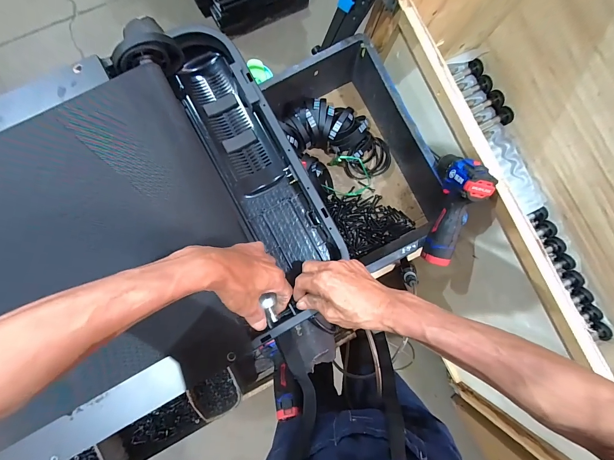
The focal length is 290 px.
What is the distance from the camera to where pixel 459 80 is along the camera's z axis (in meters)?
1.087

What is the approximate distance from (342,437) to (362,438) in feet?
0.099

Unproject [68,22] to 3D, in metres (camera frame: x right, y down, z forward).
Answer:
(-1.129, -0.982, 1.373)

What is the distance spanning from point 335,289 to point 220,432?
4.427ft

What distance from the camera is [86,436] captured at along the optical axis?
1.242 ft

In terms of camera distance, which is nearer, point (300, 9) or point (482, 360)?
point (482, 360)

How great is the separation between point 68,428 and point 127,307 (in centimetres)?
27.3

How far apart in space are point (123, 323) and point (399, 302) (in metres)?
0.283

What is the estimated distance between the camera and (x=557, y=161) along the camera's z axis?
40.73 inches

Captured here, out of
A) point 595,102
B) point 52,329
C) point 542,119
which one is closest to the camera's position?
point 52,329

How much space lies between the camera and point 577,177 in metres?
1.004

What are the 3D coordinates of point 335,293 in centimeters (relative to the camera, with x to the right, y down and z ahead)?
(3.5, 7.7, 35.1)

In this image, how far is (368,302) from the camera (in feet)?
1.123

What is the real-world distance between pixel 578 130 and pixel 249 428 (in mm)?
1710

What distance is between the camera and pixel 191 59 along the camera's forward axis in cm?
47.5

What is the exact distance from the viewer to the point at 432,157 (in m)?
0.610

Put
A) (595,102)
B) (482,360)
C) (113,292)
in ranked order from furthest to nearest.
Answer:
(595,102) → (482,360) → (113,292)

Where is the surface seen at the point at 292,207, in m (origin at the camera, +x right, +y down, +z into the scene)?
(-0.024, -0.037, 0.468)

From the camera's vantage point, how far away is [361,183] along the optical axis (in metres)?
0.773

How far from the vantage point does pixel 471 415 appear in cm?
121.9

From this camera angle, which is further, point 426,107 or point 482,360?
point 426,107

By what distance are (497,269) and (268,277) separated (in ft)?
1.875
